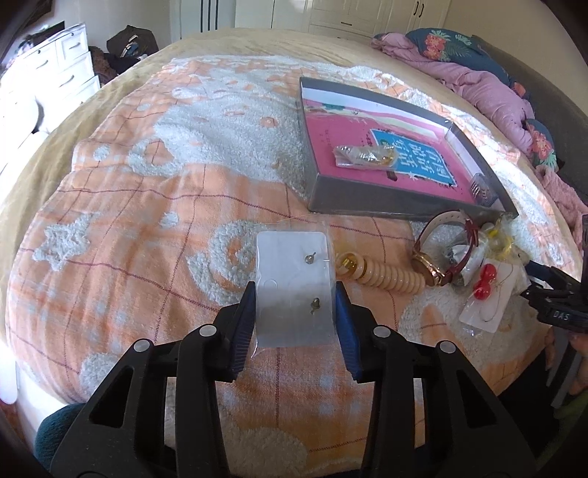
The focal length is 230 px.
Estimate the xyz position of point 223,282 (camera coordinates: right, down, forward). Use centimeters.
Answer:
(-4.3, 3.0, 13.4)

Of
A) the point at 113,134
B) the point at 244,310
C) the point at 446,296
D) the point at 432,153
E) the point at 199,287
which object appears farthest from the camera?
the point at 432,153

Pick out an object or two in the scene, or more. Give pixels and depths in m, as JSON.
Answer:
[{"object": "grey tray", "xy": [382, 200], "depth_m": 0.171}, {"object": "earring card", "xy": [294, 291], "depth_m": 0.112}, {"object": "orange blanket", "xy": [147, 228], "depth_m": 0.150}]

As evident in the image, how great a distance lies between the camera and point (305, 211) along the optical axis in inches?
7.01

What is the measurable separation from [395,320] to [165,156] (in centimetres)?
25.6

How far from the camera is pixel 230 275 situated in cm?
13.6

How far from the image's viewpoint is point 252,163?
201 millimetres

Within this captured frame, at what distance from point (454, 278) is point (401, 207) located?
0.075 metres

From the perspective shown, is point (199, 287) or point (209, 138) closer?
point (199, 287)

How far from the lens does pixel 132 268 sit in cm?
12.6

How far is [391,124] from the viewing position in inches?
12.00

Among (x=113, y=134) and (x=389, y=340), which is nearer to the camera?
(x=389, y=340)

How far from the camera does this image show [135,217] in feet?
0.500

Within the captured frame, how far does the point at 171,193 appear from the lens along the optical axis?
6.88 inches

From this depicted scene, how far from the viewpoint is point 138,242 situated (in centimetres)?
14.0

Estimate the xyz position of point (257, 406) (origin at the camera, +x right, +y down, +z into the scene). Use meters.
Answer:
(-0.020, 0.097, 0.100)

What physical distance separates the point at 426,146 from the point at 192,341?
0.365 metres

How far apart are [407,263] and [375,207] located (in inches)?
2.11
